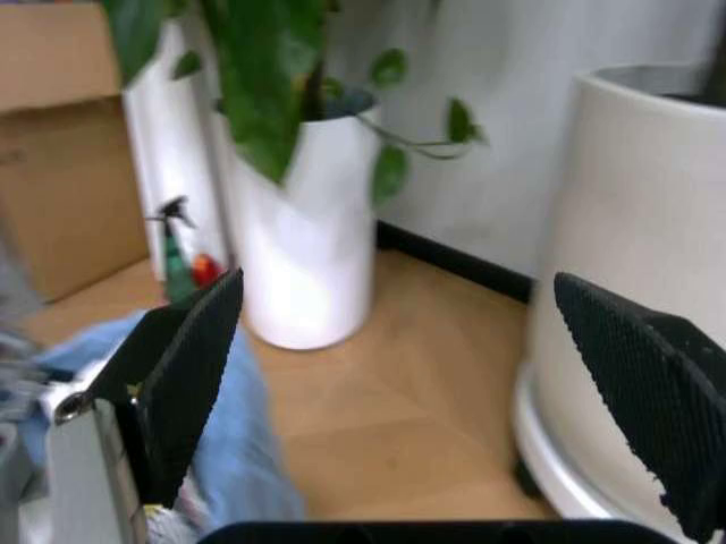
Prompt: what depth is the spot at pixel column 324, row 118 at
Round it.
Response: 74 cm

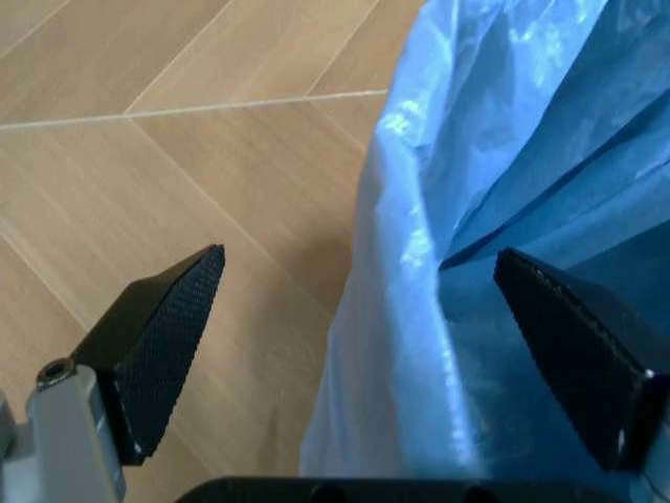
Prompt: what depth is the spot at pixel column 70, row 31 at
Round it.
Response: 37 cm

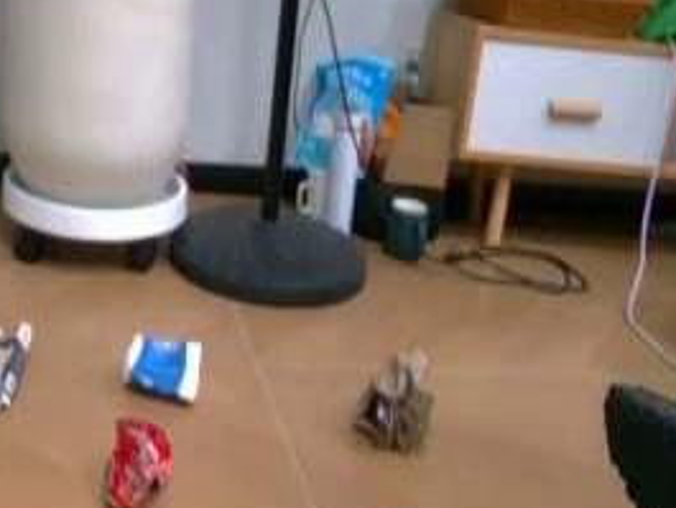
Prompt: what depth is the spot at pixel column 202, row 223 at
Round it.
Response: 177 cm

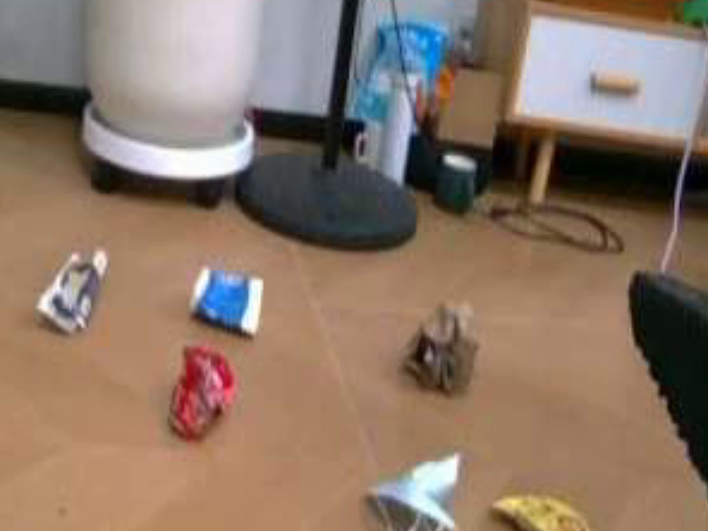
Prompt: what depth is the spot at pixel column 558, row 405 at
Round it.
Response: 130 cm

